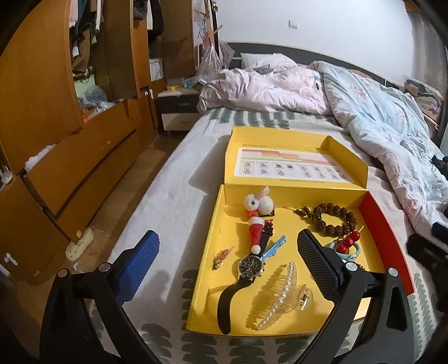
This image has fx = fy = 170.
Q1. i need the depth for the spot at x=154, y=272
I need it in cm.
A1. 23.4 centimetres

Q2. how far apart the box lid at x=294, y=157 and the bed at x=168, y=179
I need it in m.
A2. 0.338 metres

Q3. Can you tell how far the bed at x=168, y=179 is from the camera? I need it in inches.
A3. 16.8 inches

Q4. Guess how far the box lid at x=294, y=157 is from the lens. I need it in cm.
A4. 43.8 centimetres

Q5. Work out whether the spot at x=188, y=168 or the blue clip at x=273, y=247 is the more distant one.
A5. The spot at x=188, y=168

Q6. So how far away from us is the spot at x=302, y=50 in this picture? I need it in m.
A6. 1.119 metres

